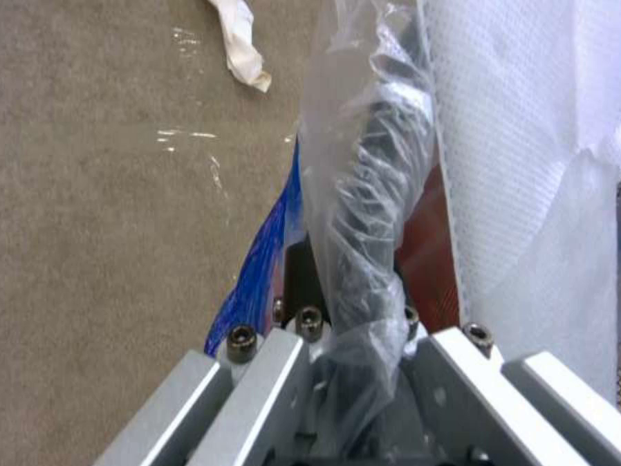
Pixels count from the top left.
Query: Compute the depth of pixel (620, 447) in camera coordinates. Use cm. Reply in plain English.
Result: Roughly 6.1 centimeters from the viewpoint.
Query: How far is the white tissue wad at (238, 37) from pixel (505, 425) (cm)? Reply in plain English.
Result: They're about 64.4 centimeters apart.
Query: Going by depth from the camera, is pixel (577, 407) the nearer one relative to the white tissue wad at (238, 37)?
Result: yes
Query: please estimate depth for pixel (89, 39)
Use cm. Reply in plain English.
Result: Pixel (89, 39) sits about 50.8 centimeters away.
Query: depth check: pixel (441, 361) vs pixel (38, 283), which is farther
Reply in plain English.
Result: Pixel (38, 283) is deeper.
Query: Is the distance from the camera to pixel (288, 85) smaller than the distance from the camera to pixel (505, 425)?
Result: no
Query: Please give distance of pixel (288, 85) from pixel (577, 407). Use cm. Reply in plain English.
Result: Approximately 66.4 centimeters.
